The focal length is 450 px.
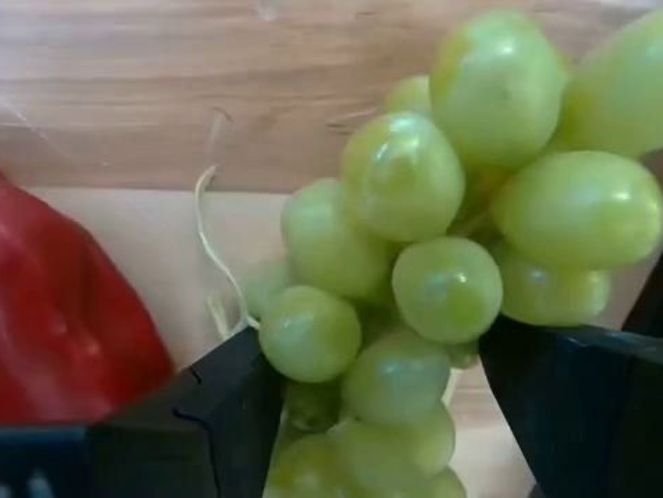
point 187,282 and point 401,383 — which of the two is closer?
point 401,383

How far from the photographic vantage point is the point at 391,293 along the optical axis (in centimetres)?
8.5

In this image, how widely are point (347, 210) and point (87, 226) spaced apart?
6.0 cm

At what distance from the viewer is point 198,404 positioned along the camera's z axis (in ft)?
0.20

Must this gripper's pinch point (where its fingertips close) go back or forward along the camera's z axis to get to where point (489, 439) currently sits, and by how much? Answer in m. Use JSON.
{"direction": "forward", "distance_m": 0.055}

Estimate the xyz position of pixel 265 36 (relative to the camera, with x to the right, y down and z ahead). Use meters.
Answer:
(-0.012, -0.040, 0.085)

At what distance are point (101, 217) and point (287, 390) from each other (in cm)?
5.6

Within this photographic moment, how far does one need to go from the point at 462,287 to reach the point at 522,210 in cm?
1.6

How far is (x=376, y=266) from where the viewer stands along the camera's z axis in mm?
81

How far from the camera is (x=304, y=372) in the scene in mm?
82

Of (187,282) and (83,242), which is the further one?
(187,282)

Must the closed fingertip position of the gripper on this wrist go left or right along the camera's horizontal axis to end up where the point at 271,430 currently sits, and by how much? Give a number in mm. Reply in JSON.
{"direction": "left", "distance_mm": 25}

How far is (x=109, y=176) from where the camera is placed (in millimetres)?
94

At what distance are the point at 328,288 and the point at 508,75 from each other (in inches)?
1.82

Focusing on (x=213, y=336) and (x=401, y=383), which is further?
(x=213, y=336)

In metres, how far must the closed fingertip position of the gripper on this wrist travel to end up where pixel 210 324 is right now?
0.05

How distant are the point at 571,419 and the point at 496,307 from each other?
2.0 cm

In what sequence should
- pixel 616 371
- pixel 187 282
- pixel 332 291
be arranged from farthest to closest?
pixel 187 282 → pixel 332 291 → pixel 616 371

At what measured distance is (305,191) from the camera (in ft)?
0.28

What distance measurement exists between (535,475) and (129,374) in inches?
3.23

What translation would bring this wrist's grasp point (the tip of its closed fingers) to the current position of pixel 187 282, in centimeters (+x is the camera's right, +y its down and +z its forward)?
(-4.9, -1.0, 0.2)

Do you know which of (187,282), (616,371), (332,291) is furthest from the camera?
(187,282)

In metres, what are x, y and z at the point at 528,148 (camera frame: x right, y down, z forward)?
(0.032, -0.016, 0.071)

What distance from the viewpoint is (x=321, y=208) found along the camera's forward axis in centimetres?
8.1

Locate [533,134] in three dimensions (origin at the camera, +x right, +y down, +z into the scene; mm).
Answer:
(32, -18, 69)

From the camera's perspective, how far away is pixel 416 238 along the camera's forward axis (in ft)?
0.25

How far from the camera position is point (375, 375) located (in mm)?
82
